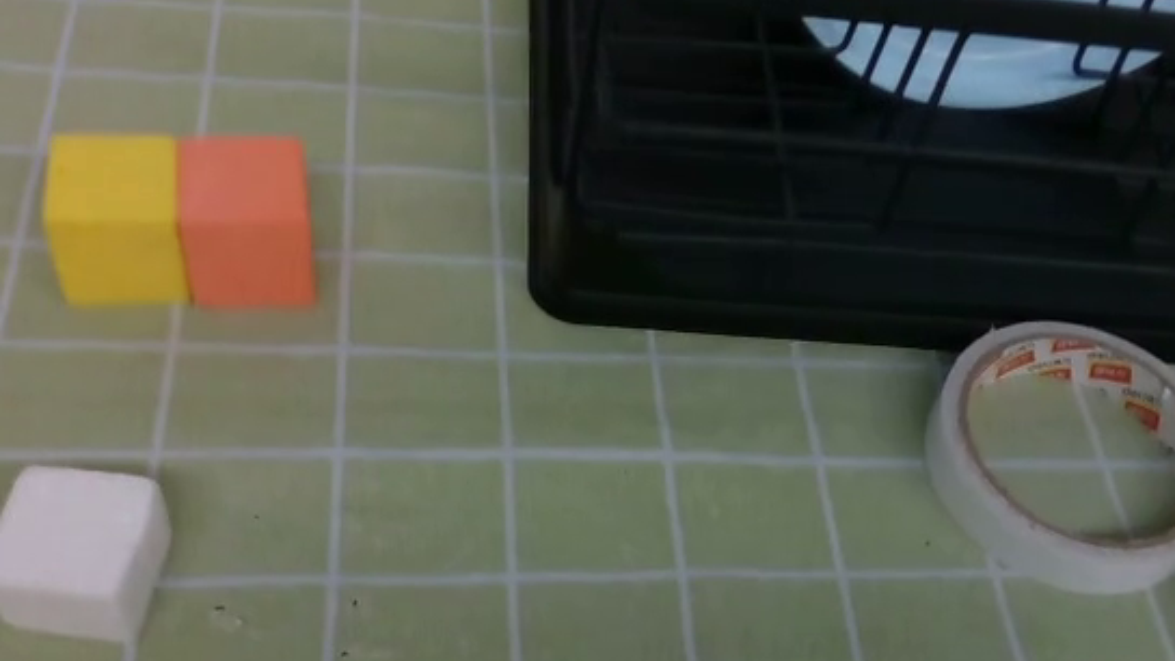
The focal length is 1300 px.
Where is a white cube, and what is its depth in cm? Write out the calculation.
Pixel: (78, 551)
Edges: (73, 635), (91, 472)
Apparent size = sqrt((91 - 73)**2 + (635 - 472)**2) = 164 px
Real size ~ 4.3 cm
Distance = focal length * real size / apparent size = 1300 * 4.3 / 164 = 34.1 cm
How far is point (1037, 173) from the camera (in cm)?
48.9
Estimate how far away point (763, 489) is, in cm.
41.3
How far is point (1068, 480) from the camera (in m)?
0.435
